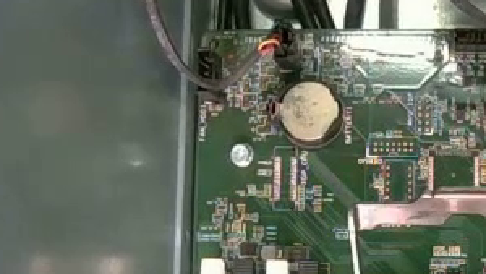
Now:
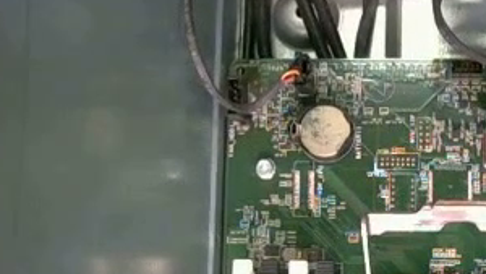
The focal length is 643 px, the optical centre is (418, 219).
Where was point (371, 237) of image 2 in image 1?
[361, 232]
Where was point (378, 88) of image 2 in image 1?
[370, 62]
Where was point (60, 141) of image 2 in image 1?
out of view
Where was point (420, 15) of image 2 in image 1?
out of view
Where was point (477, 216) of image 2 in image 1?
out of view
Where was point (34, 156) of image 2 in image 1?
out of view
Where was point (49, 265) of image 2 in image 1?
out of view
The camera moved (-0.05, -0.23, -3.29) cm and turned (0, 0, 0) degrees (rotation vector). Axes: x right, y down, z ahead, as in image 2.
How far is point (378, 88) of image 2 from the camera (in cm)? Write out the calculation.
Match in image 1: (370, 62)
Lens distortion: small
With the camera's turn undone = (370, 62) rotated by (0, 0, 0) degrees = (370, 62)
Parallax in y = 62 - 88 = -26 px
Pixels from centre = 62 - 219 = -157 px
Depth = (focal length × move down - pixels from centre × move ahead) / parallax = (643 × (-0.23) - (-157) × (-3.29)) / (-26) = (-147.89 - 516.53) / (-26) = -664.42 / (-26) = 25.6 cm
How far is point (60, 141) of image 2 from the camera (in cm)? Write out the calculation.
Match in image 1: out of view, so can't triangulate
Depth ≈ 14.7 cm
